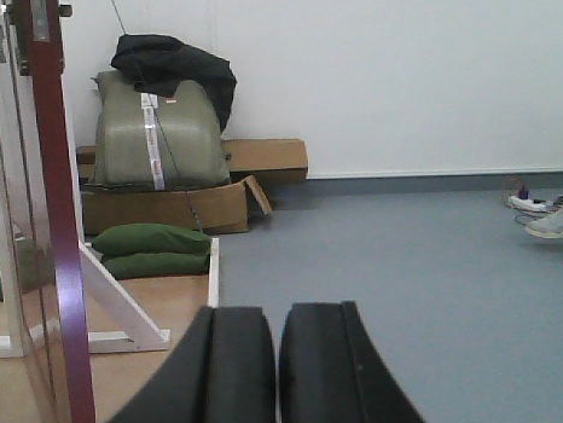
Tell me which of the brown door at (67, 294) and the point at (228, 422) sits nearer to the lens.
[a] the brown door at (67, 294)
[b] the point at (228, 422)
[b]

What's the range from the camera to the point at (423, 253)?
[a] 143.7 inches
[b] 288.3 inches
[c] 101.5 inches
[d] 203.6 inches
[c]

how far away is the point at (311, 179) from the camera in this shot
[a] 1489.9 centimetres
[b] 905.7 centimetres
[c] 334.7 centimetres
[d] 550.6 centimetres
[c]

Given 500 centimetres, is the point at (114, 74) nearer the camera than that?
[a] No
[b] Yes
[b]

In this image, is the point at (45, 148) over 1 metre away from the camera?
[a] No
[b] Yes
[a]

